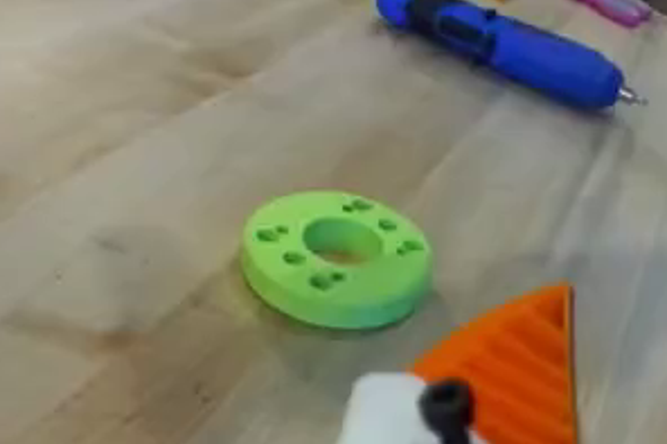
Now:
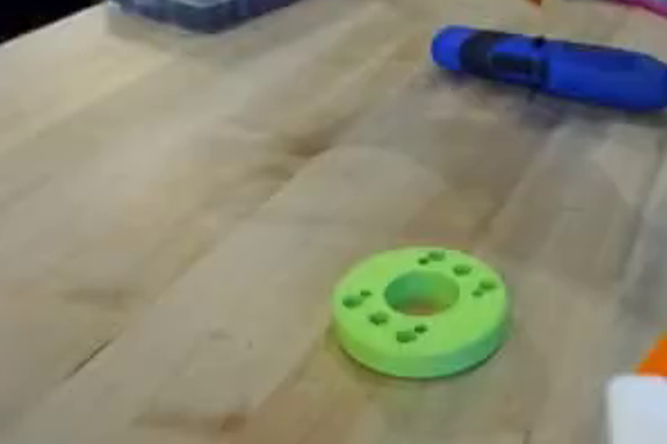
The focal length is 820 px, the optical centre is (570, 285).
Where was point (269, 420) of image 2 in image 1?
[157, 344]
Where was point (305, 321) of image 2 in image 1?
[210, 247]
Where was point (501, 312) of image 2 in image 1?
[421, 275]
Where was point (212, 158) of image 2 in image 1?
[123, 57]
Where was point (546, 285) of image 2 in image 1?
[469, 257]
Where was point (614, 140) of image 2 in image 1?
[550, 128]
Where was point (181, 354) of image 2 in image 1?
[63, 258]
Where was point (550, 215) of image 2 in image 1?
[480, 188]
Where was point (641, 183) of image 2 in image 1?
[572, 174]
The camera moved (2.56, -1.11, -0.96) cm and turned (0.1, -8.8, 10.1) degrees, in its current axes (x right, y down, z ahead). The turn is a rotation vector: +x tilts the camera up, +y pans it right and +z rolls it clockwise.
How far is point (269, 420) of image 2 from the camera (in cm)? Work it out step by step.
Match in image 1: (157, 344)
Lens distortion: small
Without the rotation = (157, 344) rotated by (-0.1, 8.8, -10.1) degrees = (319, 398)
Shift in x = 319 - 269 = 50 px
Pixels from centre = 319 - 570 = -251 px
Depth = (focal length * move right - pixels from centre * move ahead) / shift = (820 * 2.56 - (-251) * (-0.96)) / 50 = (2099.2 - 240.96) / 50 = 1858.24 / 50 = 37.2 cm
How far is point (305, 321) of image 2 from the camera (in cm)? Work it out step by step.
Match in image 1: (210, 247)
Lens distortion: small
Without the rotation = (210, 247) rotated by (-0.1, 8.8, -10.1) degrees = (350, 300)
Shift in x = 350 - 305 = 45 px
Pixels from centre = 350 - 570 = -220 px
Depth = (focal length * move right - pixels from centre * move ahead) / shift = (820 * 2.56 - (-220) * (-0.96)) / 45 = (2099.2 - 211.2) / 45 = 1888 / 45 = 42.0 cm
